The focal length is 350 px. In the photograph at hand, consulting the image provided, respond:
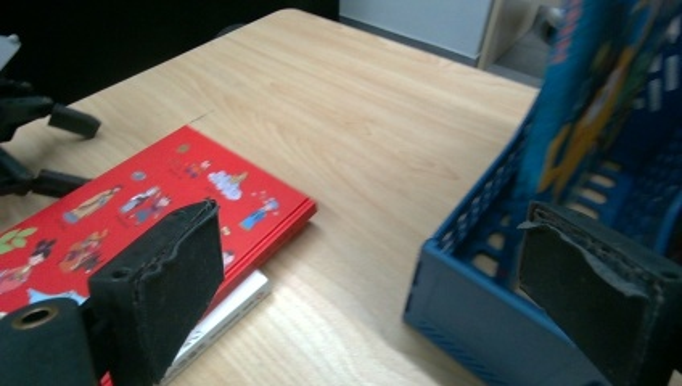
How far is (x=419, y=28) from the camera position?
1561mm

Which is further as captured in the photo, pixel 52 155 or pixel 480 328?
pixel 52 155

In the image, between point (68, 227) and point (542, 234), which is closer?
point (542, 234)

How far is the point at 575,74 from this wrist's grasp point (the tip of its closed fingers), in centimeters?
8.7

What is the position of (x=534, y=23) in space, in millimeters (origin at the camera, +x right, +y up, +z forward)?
(1019, 886, 1809)

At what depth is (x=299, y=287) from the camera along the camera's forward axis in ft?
0.82

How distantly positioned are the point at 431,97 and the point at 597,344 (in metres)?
0.37

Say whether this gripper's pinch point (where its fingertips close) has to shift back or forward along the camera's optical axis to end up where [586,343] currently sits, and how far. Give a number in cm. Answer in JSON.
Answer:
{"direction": "back", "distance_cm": 4.4}

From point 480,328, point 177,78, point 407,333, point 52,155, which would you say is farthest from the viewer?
point 177,78

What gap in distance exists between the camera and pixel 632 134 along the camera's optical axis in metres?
0.30

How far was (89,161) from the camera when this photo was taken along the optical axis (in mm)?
347

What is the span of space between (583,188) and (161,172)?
1.185ft

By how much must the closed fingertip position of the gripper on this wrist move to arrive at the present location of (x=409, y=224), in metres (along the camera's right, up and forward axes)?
(0.048, -0.019, 0.173)

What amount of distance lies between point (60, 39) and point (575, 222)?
60.83 inches

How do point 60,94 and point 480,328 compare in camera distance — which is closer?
point 480,328

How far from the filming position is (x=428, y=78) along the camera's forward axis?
0.43 m

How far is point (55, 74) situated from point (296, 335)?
143.9cm

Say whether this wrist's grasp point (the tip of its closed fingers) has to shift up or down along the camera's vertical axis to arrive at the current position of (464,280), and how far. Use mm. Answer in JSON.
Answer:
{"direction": "down", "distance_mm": 34}

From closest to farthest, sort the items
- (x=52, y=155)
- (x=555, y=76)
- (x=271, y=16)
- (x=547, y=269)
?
(x=547, y=269) → (x=555, y=76) → (x=52, y=155) → (x=271, y=16)

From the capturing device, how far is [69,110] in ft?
1.15

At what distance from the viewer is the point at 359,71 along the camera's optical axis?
0.44 meters

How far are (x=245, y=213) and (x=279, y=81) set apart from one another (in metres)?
0.23

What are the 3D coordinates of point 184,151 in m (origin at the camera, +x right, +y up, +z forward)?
(-0.141, 0.037, 0.316)

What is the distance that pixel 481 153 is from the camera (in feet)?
1.10

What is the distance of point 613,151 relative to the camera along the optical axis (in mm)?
316

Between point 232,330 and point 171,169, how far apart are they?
5.92 inches

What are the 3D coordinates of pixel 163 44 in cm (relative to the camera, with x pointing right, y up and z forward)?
(-72.8, 61.4, 143.1)
